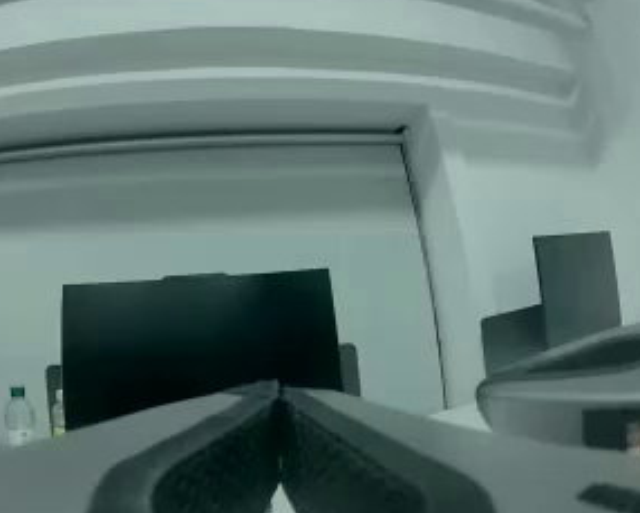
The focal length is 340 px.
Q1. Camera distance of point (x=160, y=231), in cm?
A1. Approx. 103.9 centimetres

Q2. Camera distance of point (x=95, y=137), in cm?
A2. Approx. 99.9 centimetres

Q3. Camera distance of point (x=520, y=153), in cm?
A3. Approx. 127.8 centimetres

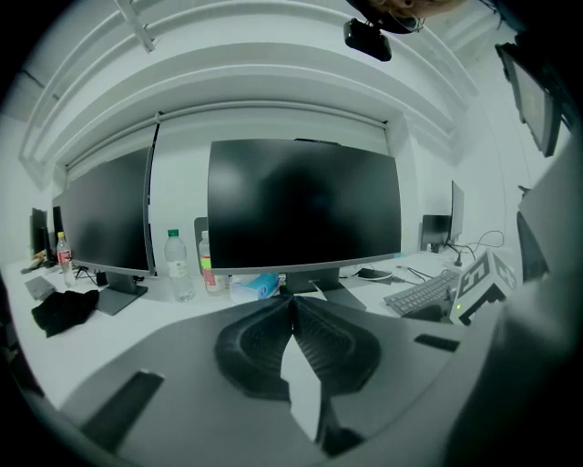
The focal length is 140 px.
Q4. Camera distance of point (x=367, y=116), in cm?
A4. Approx. 78.1 centimetres

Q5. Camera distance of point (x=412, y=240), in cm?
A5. Approx. 76.2 centimetres

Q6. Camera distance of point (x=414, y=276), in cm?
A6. Approx. 43.2 centimetres

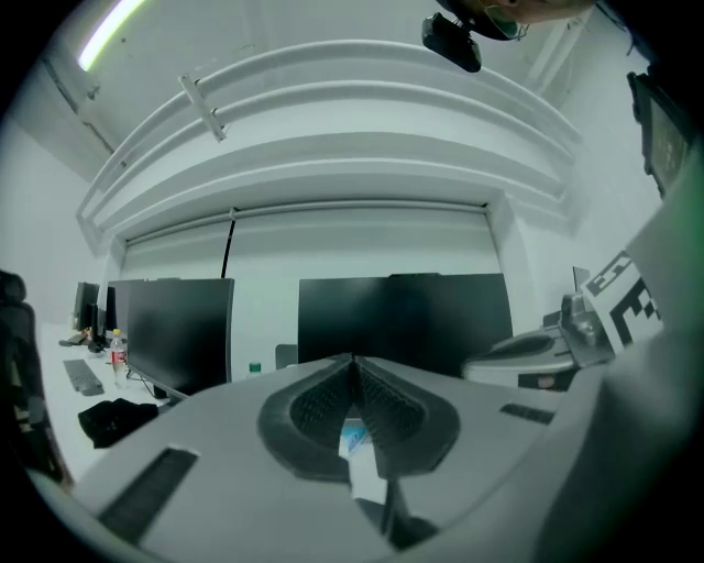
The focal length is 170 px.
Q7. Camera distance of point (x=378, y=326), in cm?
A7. Approx. 33.0 centimetres

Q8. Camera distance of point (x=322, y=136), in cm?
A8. Approx. 69.9 centimetres

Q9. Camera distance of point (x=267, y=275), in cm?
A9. Approx. 83.9 centimetres

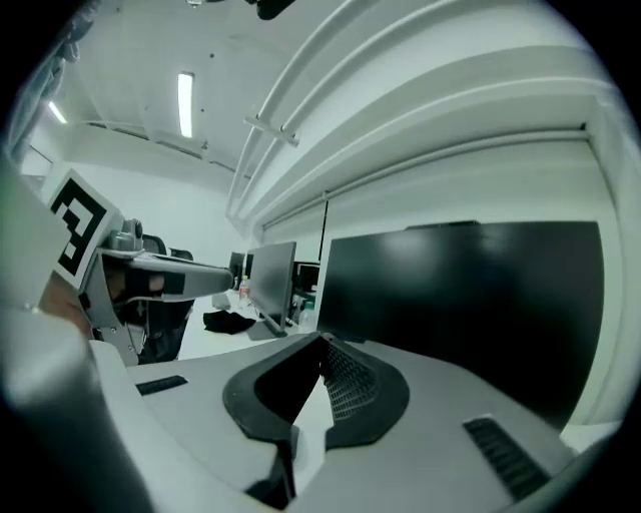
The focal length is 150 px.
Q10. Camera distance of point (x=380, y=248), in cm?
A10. Approx. 28.5 centimetres

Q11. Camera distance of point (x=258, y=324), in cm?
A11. Approx. 74.3 centimetres

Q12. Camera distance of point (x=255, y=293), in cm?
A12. Approx. 76.6 centimetres

